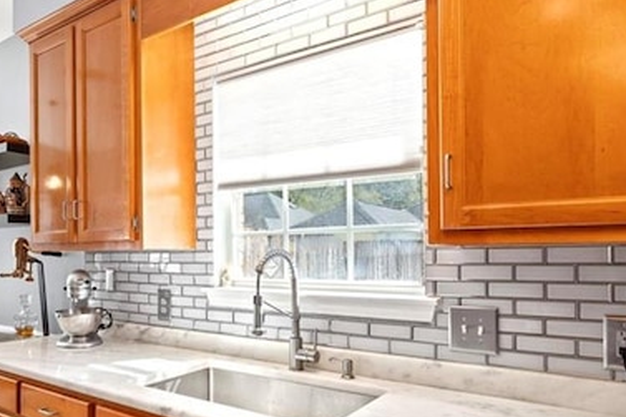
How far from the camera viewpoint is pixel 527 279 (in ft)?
5.07

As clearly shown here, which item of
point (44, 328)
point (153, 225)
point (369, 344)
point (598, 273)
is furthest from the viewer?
point (44, 328)

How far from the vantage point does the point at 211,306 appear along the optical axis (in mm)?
2183

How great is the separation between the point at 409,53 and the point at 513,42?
588 millimetres

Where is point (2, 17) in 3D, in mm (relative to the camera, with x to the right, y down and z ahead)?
(-1940, -1185, 3159)

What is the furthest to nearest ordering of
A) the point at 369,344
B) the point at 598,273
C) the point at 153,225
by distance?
the point at 153,225, the point at 369,344, the point at 598,273

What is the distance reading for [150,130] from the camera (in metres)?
2.14

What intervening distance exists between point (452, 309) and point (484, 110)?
24.9 inches

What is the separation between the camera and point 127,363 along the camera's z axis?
186 cm

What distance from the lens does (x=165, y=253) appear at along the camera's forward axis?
2391 mm

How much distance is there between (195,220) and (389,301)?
100 cm

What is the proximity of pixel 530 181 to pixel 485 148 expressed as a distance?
0.42 ft

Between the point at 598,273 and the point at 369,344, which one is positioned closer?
the point at 598,273

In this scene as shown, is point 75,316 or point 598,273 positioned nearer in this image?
point 598,273

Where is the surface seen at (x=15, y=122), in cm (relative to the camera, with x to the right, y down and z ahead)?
(-195, -56, 327)

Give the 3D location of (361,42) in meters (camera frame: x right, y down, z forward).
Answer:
(0.16, -0.58, 1.94)

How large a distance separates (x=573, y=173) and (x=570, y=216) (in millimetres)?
94

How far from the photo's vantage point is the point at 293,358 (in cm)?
179

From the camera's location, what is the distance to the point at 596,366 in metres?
1.43

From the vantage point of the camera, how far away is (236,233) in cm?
228

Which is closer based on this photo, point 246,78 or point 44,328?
point 246,78

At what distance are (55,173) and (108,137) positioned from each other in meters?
0.43

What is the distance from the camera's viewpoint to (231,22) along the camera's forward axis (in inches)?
89.9
